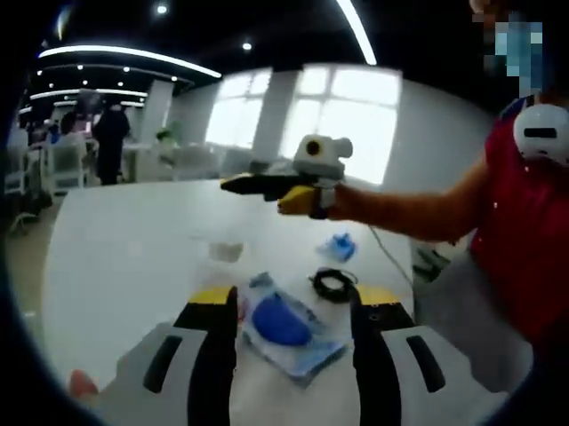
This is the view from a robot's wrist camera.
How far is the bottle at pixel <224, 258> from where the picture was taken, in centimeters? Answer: That's 15.8cm.
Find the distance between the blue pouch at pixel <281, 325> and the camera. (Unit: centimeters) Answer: About 26.1cm from the camera.
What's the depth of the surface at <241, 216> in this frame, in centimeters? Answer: Somewhere near 68.7cm.
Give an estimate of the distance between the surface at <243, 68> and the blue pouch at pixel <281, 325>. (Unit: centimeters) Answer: Approximately 473.9cm.
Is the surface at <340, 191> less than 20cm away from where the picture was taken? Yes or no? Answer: No.
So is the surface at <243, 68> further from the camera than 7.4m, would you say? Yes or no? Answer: No.
